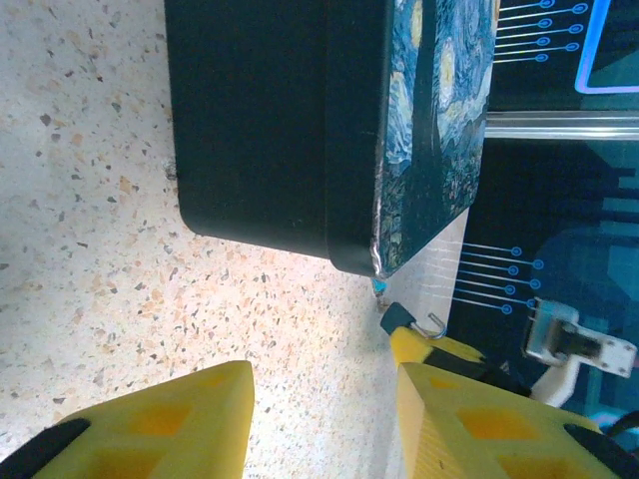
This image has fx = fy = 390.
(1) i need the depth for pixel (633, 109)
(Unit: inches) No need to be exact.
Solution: ~26 in
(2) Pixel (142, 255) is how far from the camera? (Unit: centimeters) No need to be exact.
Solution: ~12 cm
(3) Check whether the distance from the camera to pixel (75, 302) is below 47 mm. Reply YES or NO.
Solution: NO
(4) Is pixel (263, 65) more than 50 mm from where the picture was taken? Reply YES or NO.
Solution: YES
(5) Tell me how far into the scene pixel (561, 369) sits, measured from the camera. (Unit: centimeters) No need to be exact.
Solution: ~25 cm
